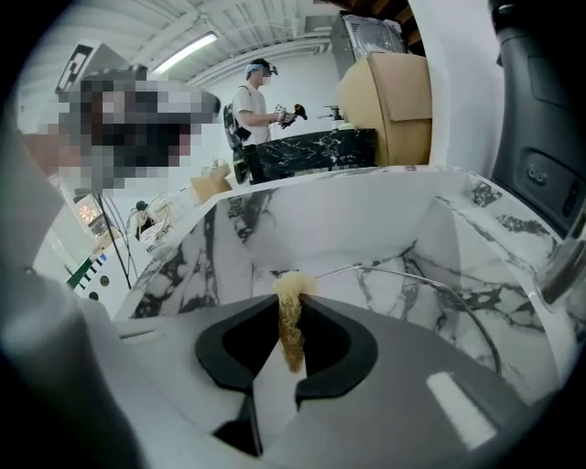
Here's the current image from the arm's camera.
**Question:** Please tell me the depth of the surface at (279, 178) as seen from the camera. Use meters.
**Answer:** Around 0.612 meters.

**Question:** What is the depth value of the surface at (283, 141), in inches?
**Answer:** Around 20.0 inches.

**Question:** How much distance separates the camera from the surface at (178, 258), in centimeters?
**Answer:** Around 10.1 centimeters.

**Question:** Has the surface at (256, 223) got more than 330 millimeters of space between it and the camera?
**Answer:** No.

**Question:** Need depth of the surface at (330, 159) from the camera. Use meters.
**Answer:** Around 0.547 meters.

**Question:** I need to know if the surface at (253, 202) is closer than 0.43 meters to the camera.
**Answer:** Yes.

